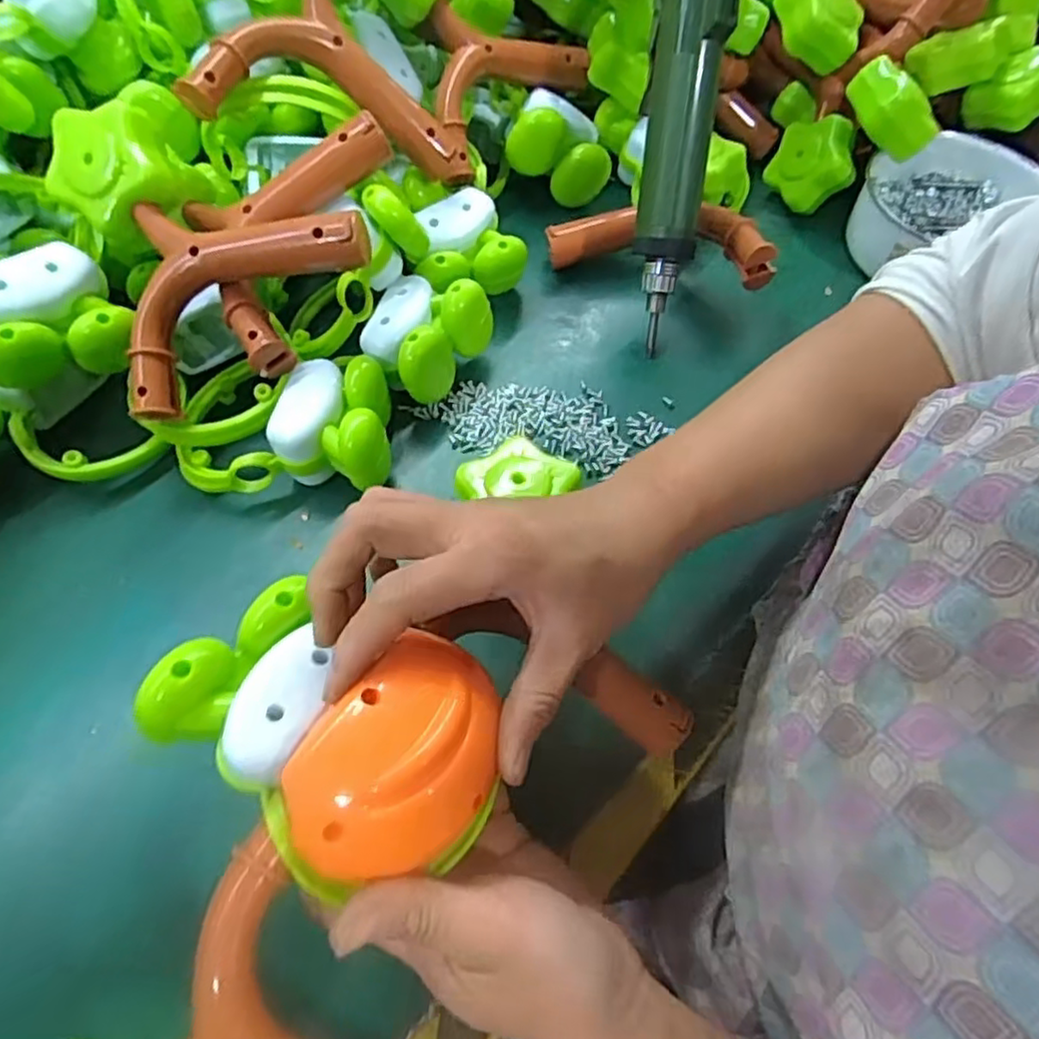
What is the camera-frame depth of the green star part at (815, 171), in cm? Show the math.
Edge pixels: (808, 120), (808, 216)
Actual size parallel to the image plane: about 7.7 cm
Apparent size = 216 - 120 = 96 px
Focal length: about 680 px
Distance from the camera = focal length * actual size / apparent size = 680 * 7.7 / 96 = 54.5 cm
